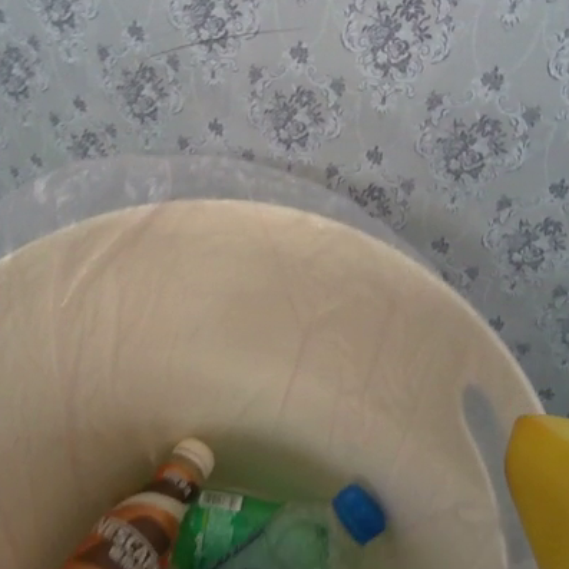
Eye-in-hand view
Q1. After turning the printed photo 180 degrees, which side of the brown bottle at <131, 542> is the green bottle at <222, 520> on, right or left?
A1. Left

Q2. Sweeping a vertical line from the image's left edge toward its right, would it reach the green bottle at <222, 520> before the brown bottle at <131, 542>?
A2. No

